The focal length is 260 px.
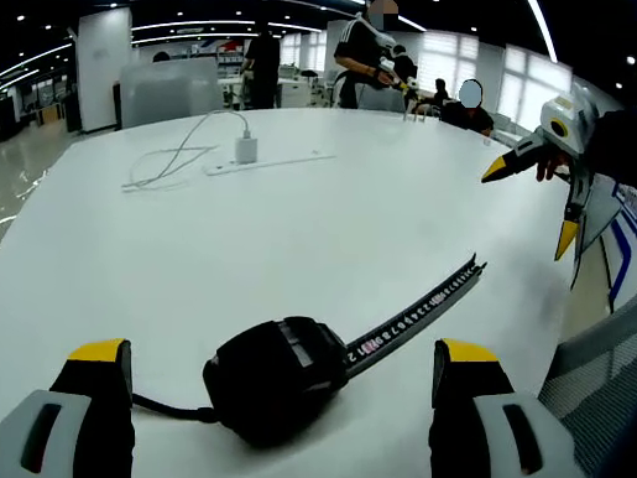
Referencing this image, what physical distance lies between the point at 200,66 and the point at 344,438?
1.23 m

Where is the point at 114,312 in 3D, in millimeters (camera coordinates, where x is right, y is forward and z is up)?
(-196, 192, -77)

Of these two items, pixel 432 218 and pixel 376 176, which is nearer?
pixel 432 218

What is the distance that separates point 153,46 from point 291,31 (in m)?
3.28

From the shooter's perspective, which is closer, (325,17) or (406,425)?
(406,425)

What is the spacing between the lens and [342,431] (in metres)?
0.15

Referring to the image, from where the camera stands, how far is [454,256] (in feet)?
1.10

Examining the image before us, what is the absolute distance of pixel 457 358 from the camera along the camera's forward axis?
0.10 metres

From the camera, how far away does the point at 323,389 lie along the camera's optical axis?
0.437 ft

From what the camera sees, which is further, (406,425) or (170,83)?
(170,83)

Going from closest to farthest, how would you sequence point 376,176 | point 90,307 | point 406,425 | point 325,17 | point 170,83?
point 406,425
point 90,307
point 376,176
point 170,83
point 325,17

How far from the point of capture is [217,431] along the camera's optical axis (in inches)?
5.37

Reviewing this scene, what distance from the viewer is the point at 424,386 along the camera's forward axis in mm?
184

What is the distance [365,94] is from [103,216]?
1419 mm

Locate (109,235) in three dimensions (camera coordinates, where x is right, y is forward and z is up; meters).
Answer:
(-0.284, 0.276, 0.000)

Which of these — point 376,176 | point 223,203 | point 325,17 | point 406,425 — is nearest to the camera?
point 406,425

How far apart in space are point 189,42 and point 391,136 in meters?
6.23

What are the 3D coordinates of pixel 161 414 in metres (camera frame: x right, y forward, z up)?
(-0.109, 0.134, -0.131)

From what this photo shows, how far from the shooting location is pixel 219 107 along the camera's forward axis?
0.97 m

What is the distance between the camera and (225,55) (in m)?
4.43

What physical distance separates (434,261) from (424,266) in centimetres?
2.1

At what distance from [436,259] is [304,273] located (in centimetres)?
17.7

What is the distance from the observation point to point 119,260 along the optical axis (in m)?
0.25
